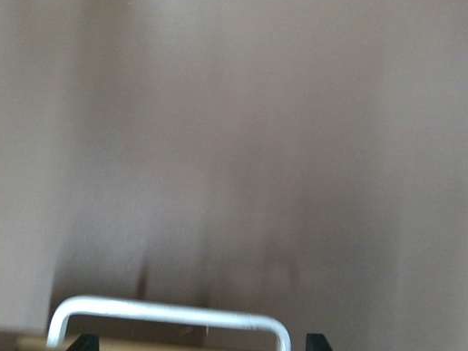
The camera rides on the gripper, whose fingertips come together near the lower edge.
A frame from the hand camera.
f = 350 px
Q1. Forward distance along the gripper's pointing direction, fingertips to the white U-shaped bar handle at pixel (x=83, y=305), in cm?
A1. 12.0

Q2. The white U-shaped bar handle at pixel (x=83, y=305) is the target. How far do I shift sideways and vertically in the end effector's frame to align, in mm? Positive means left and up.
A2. (+105, -27)

